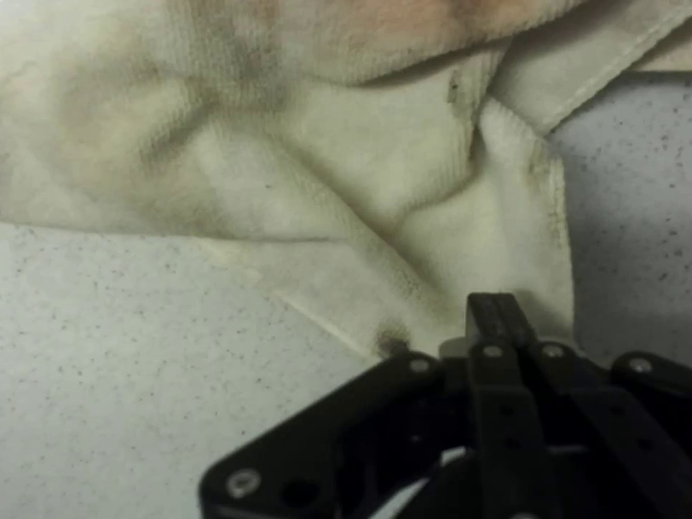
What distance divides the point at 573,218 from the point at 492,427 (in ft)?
0.394

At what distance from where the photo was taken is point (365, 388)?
112 millimetres

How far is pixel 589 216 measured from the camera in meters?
0.185

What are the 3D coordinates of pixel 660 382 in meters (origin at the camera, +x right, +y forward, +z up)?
(0.067, 0.108, -0.026)

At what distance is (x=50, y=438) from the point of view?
0.908ft

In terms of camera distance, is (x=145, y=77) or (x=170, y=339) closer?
(x=145, y=77)

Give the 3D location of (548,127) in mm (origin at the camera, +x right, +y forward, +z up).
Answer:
(70, 177, 46)

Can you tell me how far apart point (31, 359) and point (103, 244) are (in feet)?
0.248

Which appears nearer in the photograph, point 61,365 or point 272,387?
point 272,387

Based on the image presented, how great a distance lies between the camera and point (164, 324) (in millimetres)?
241

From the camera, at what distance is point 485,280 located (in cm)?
18.4

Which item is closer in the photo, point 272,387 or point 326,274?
point 326,274

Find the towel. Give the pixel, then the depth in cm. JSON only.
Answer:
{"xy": [374, 159], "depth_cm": 18.6}

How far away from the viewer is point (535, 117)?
17.7cm

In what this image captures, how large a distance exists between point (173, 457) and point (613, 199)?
230 mm

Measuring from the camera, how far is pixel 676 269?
0.605 ft

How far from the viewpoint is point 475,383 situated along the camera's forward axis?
10.8 centimetres

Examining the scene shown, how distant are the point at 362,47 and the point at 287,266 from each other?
0.083 m
